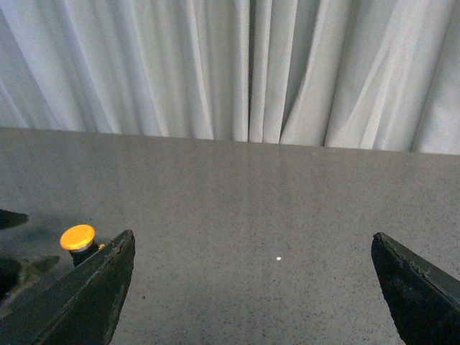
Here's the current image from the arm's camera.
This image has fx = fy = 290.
Prompt: What lateral offset separates the yellow button from the gripper's fingertips?
(A) right: 18.0 cm
(B) left: 18.0 cm
Response: (B)

Prompt: How far forward of the tool tip is the yellow button, along the tool axis?
(A) 52.6 cm
(B) 29.8 cm
(C) 16.8 cm
Response: (C)

